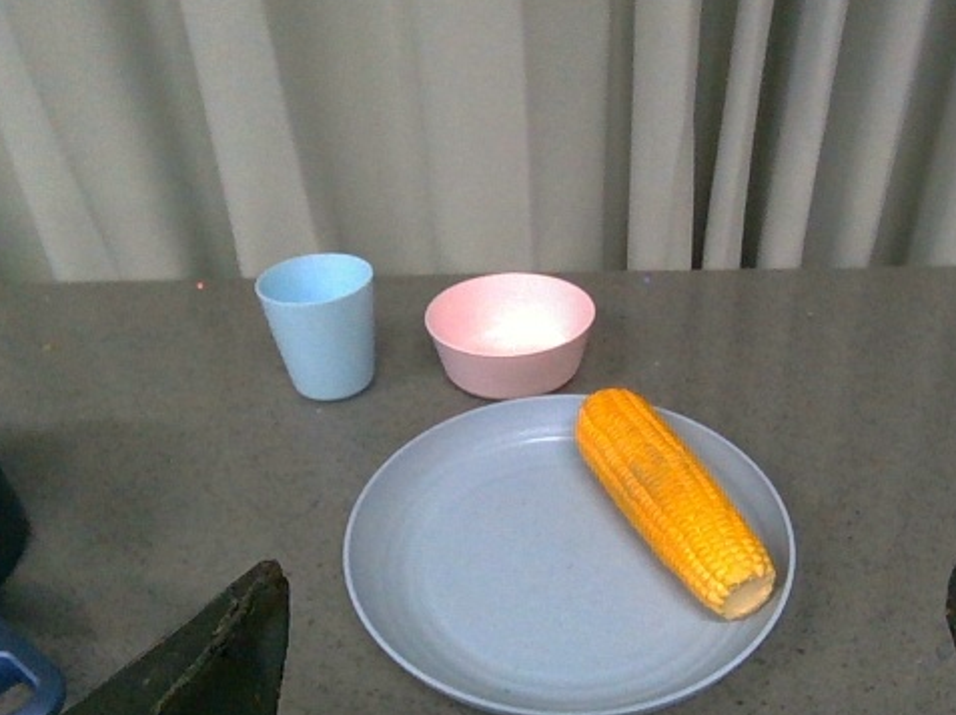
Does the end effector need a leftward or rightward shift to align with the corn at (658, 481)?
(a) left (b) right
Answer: b
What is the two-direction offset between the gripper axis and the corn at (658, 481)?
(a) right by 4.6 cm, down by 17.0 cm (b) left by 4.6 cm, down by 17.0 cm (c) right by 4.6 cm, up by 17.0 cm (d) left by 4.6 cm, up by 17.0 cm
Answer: a
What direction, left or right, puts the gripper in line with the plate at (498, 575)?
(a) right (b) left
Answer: b
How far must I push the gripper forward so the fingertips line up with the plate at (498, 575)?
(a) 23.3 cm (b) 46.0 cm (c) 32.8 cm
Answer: a
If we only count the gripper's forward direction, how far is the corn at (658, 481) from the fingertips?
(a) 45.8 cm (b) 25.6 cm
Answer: b
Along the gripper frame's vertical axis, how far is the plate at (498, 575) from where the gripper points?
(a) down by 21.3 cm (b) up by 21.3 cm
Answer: a
